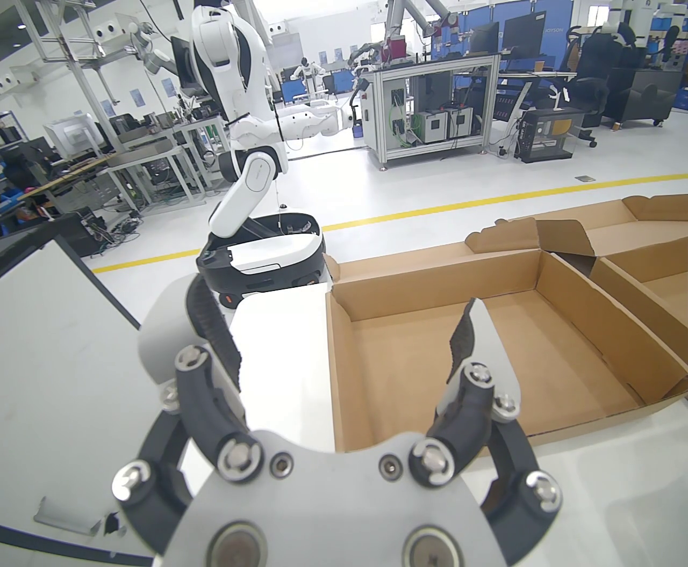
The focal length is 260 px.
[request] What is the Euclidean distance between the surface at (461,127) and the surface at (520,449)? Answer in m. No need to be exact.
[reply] 3.5
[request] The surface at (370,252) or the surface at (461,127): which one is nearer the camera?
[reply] surface at (370,252)
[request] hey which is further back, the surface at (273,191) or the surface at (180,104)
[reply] surface at (180,104)
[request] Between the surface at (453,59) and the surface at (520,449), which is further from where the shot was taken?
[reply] surface at (453,59)
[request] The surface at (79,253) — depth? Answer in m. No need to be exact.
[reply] 2.6
